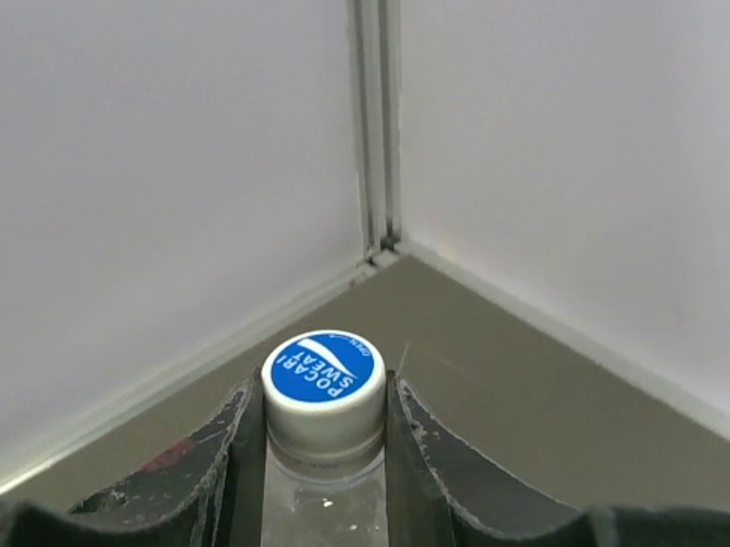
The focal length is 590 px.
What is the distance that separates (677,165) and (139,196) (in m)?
0.38

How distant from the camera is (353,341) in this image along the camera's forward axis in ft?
0.46

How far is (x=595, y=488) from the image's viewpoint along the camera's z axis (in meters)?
0.37

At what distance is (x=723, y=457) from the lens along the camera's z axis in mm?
386

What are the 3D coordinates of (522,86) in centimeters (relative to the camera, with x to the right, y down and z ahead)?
(11.6, -13.8, 44.8)

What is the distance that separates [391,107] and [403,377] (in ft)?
0.83

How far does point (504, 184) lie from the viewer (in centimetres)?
50.2

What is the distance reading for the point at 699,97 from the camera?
359mm

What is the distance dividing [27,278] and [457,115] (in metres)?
0.36

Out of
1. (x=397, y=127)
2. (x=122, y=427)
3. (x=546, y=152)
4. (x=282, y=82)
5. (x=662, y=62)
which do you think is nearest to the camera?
(x=662, y=62)

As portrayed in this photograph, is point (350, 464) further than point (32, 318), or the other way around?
point (32, 318)

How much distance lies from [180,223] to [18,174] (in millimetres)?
128

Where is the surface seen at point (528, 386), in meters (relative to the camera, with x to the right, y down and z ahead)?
(0.122, 0.085, 0.442)

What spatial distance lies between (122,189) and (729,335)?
1.451 ft

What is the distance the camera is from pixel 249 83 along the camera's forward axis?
1.547 feet

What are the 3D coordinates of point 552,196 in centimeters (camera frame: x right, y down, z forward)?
(14.6, -6.0, 47.0)

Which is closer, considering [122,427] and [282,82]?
[122,427]

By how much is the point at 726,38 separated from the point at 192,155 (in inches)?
14.15

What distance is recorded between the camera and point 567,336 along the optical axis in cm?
48.7

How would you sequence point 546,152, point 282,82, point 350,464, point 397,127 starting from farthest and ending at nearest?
1. point 397,127
2. point 282,82
3. point 546,152
4. point 350,464

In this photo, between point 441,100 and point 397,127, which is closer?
point 441,100

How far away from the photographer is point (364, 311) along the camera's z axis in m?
0.52

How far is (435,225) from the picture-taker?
1.942 ft
